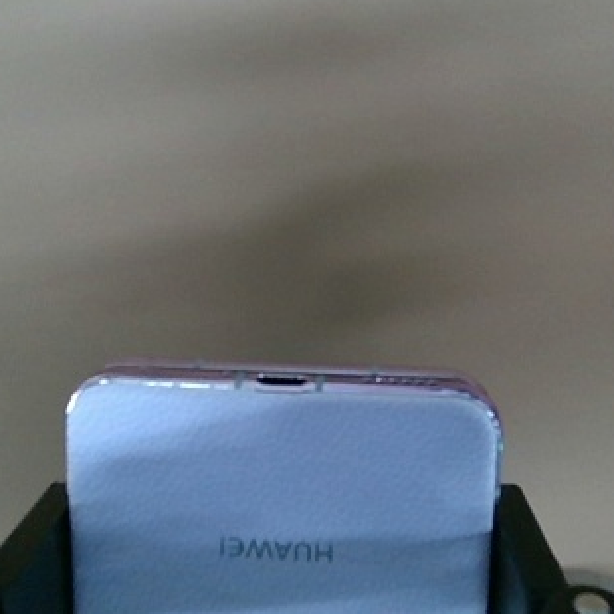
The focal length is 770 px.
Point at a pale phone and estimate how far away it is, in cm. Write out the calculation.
Location: (284, 523)
Edge pixels: (72, 523), (492, 523)
Size in the image = 492 − 72 = 420 px
True size ≈ 7.5 cm
Distance from the camera = focal length × true size ÷ size in the image = 770 × 7.5 ÷ 420 = 13.8 cm
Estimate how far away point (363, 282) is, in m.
0.35
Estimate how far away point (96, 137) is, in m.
0.32
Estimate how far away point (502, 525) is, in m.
0.13
